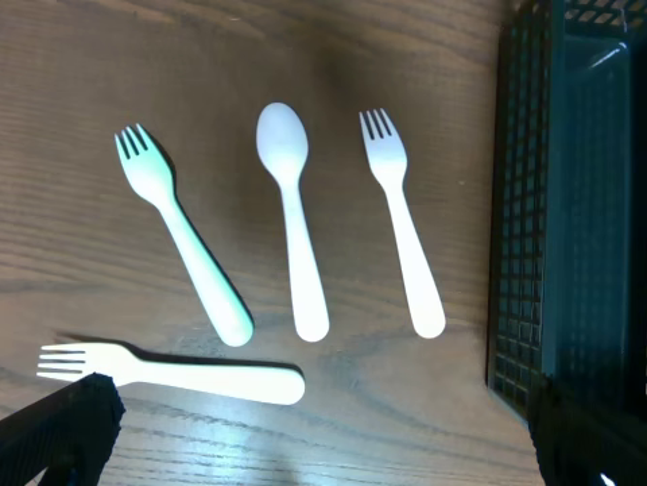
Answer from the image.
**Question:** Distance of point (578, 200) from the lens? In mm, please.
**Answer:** Approximately 312 mm

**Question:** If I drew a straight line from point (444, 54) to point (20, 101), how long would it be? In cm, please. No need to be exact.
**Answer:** Approximately 29 cm

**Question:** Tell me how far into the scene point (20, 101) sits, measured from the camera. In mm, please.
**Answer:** Approximately 279 mm

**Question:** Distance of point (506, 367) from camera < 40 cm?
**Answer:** Yes

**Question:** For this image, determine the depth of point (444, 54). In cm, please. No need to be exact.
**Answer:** Approximately 31 cm

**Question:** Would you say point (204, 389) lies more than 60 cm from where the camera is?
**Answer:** No

